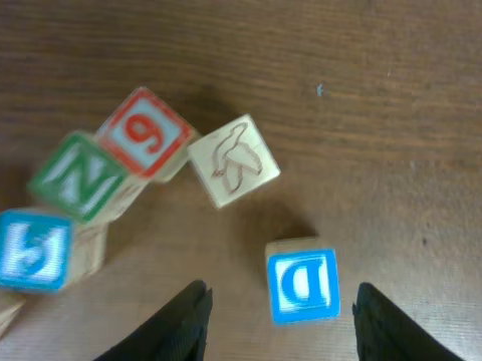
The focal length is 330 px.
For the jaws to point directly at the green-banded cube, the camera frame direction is up.
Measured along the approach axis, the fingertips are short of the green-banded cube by five centimetres.
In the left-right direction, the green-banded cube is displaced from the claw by nine centimetres left.
